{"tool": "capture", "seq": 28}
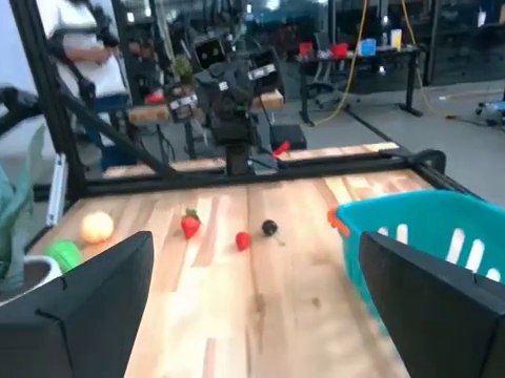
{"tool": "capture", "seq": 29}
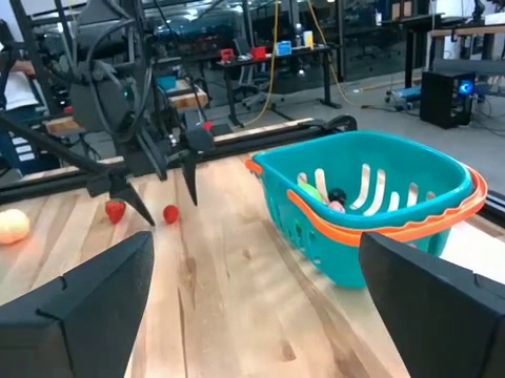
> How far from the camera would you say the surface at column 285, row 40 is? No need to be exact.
about 4.4 m
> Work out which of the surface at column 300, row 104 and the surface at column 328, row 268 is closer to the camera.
the surface at column 328, row 268
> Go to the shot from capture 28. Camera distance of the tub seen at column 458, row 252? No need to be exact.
about 0.4 m
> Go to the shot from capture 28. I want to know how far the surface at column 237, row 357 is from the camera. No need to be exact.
about 0.3 m
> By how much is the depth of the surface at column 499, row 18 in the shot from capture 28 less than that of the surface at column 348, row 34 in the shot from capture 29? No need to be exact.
1.6 m
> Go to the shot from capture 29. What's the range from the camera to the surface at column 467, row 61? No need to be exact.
about 3.3 m
